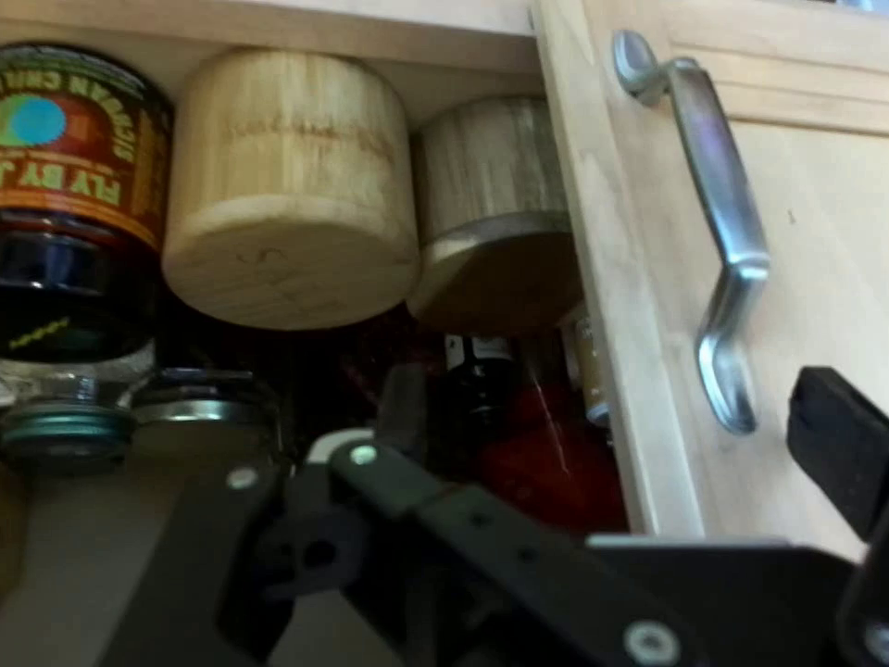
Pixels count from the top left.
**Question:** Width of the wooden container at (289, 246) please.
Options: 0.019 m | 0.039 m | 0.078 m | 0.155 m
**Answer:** 0.078 m

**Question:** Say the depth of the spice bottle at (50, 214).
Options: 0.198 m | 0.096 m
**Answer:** 0.198 m

